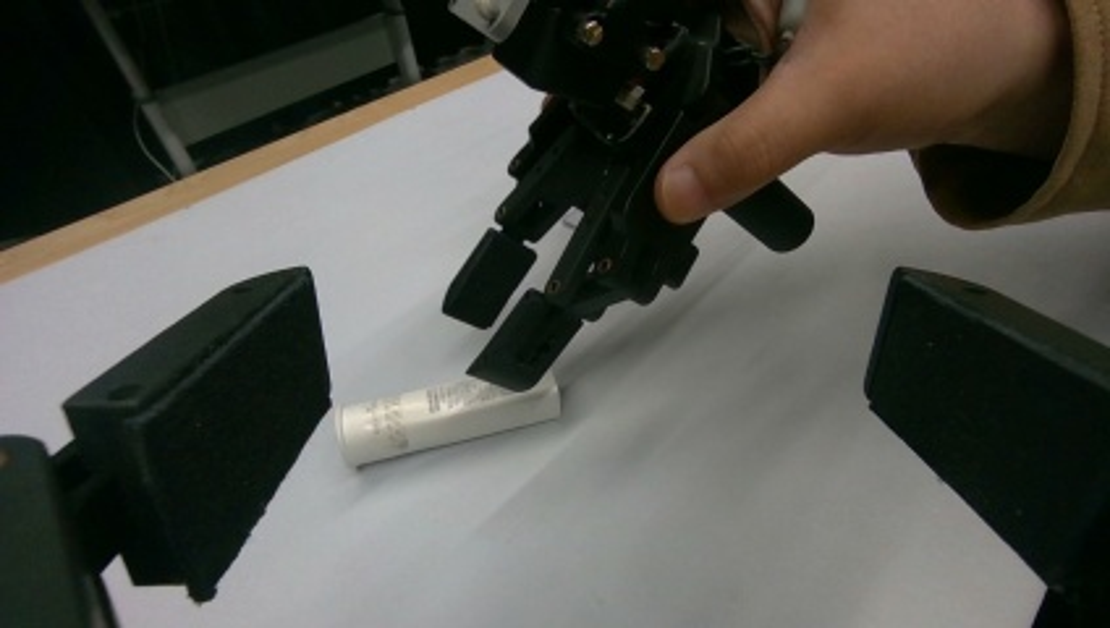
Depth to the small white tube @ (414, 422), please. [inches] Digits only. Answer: 8.8
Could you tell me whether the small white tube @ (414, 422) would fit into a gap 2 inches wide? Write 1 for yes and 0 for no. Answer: 1
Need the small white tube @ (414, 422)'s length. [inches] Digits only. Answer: 3.5
